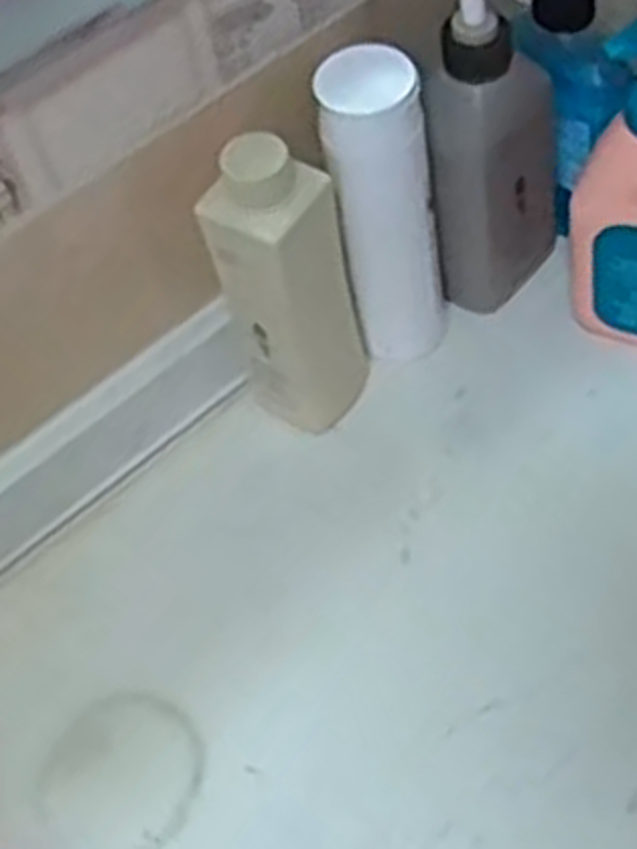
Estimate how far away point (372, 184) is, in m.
0.63
